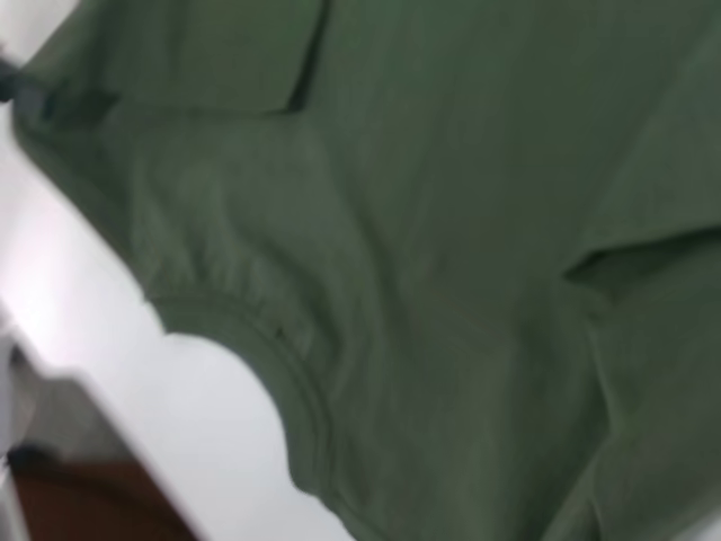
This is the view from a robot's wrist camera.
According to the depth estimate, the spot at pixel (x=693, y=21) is 229 mm from the camera.
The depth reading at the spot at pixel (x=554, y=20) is 263 mm.
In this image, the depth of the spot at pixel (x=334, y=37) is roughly 345 mm.
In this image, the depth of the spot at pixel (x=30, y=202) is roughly 538 mm.
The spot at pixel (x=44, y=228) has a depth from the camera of 514 mm.
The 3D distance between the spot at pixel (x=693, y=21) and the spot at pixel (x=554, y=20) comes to 52 mm.
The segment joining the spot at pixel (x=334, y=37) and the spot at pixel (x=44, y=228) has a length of 293 mm.
